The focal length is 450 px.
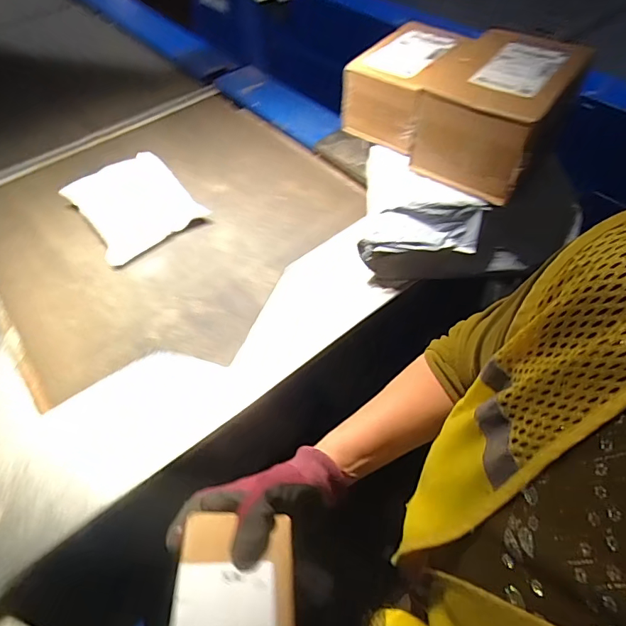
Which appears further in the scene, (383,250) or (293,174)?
(293,174)

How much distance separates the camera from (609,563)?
0.216 metres

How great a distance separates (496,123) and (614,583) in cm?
43.5

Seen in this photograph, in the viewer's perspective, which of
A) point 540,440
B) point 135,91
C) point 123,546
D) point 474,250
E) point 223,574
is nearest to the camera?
point 540,440

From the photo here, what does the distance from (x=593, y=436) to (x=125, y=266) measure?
704 millimetres

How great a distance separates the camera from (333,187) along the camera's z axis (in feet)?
2.818

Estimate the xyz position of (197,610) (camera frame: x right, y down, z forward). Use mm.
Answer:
(-83, 214, 327)

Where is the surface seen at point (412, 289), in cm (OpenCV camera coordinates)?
(14.4, -3.3, 66.0)

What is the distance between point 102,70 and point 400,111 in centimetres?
99.9

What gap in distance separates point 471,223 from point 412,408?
0.273 meters

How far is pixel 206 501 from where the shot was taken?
0.417 meters

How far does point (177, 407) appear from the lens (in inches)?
23.54

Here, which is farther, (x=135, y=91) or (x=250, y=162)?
(x=135, y=91)

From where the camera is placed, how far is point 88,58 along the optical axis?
1.224 metres

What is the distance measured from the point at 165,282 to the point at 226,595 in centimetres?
51.0

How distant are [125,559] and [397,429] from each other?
14.19 inches

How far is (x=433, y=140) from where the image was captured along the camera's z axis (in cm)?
55.5

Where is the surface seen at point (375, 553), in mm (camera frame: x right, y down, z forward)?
(169, 645, 1221)

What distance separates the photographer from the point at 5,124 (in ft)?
3.892

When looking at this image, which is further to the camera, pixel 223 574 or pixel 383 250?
pixel 383 250

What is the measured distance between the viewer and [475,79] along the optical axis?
53.9 cm

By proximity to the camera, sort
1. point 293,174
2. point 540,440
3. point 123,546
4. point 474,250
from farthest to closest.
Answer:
point 293,174 → point 474,250 → point 123,546 → point 540,440

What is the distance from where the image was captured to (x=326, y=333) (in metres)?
0.648
